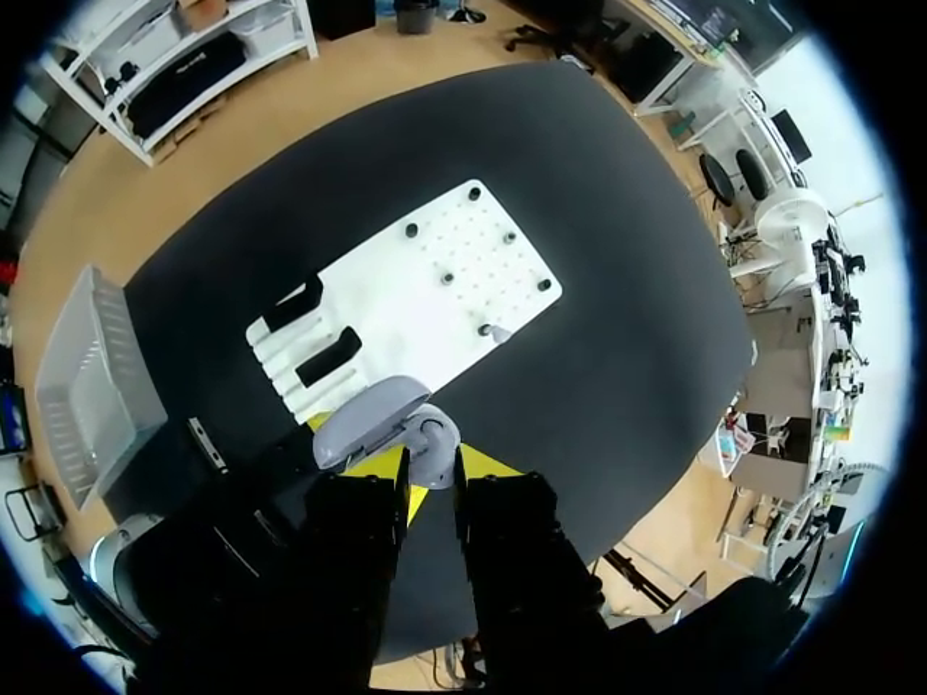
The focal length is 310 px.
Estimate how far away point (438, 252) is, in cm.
29.4
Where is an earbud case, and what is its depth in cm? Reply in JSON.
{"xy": [378, 417], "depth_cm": 9.4}
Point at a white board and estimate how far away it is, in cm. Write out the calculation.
Location: (420, 290)
Opposite edges: (356, 246), (447, 382)
Size in pixels = √((447 − 356)² + (382 − 246)²) = 164 px
Physical size ≈ 16.0 cm
Depth = focal length × physical size / size in pixels = 310 × 16.0 / 164 = 30.2 cm
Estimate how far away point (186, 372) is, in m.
0.257
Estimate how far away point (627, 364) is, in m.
0.320
